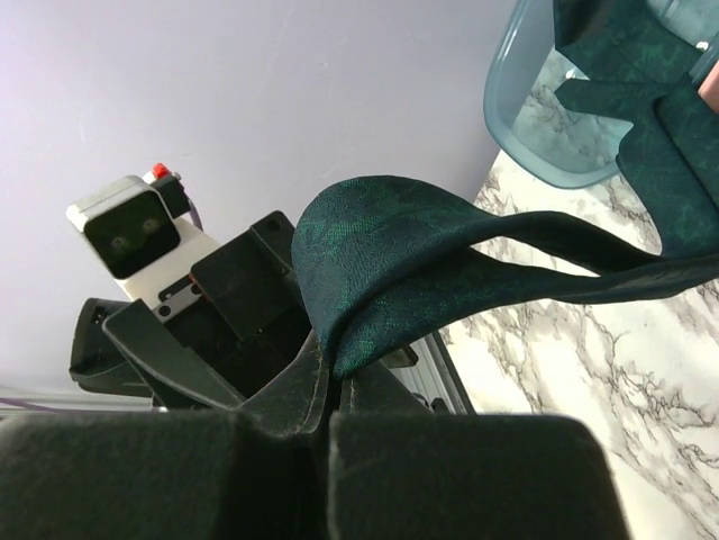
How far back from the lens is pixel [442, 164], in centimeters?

62.7 cm

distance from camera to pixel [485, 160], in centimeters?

63.4 cm

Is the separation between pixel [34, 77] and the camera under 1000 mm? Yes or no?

yes

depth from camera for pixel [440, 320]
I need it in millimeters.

109 mm

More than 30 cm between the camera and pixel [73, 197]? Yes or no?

yes

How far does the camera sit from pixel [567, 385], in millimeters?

433 mm

